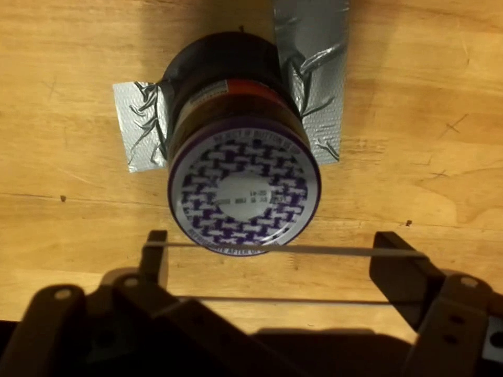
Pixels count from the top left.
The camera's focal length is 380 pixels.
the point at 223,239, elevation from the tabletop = 136 mm
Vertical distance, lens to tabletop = 277 mm
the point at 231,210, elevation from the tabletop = 136 mm
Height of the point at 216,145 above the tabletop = 136 mm
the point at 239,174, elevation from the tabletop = 136 mm
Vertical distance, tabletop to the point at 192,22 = 0 mm
